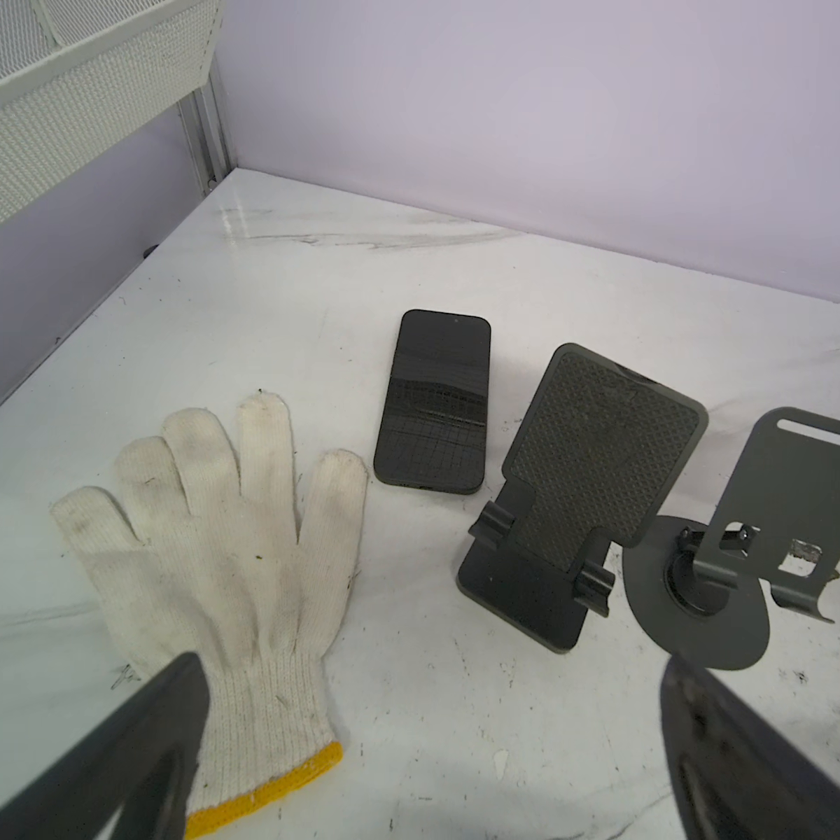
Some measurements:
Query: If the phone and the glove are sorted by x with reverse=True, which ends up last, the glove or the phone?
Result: the glove
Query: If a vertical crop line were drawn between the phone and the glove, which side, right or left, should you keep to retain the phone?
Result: right
